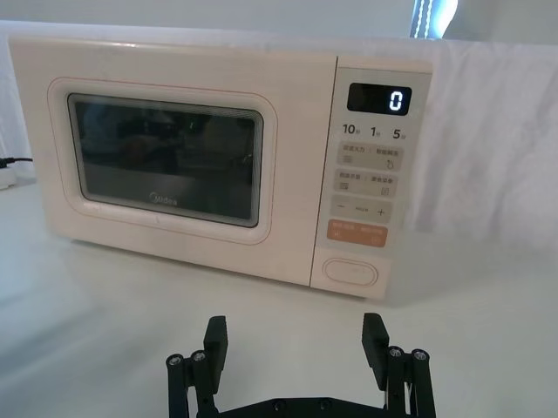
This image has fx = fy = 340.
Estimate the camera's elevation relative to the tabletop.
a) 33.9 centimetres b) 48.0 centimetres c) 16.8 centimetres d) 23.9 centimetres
d)
